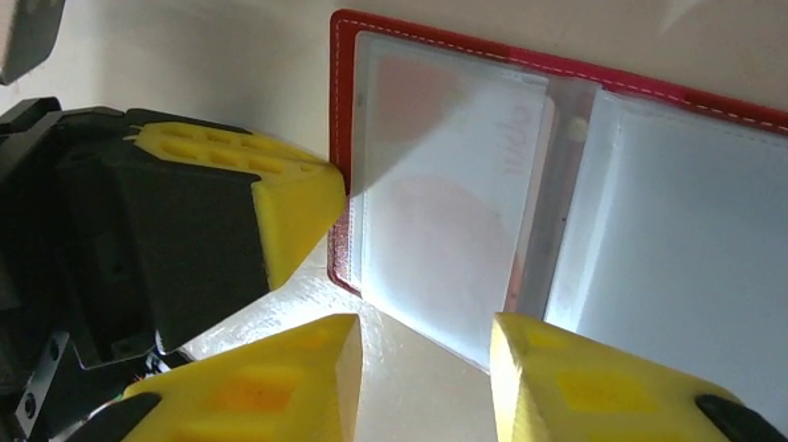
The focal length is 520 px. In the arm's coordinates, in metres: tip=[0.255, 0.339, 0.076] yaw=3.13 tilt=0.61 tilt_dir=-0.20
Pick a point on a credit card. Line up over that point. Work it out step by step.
Credit card: at (437, 193)
Where the gripper would land: (542, 225)
Offset right in the picture ~ -0.032 m
Offset up in the picture ~ 0.000 m
Picture right, in the arm's axes = (cos(yaw), sin(yaw)) = (cos(3.13), sin(3.13)) = (-1.000, 0.012)
Picture up, in the arm's axes = (-sin(yaw), cos(yaw)) = (-0.012, -1.000)
Move = offset right * picture right + offset up * picture up = -0.032 * (-1.000, 0.012) + 0.000 * (-0.012, -1.000) = (0.032, 0.000) m
Goal = tip + move = (0.255, 0.339) + (0.032, 0.000) = (0.287, 0.339) m
Distance to move = sqrt(0.032**2 + 0.000**2) = 0.032 m
Already lined up (within 0.02 m)? 0.032 >= 0.02, so no
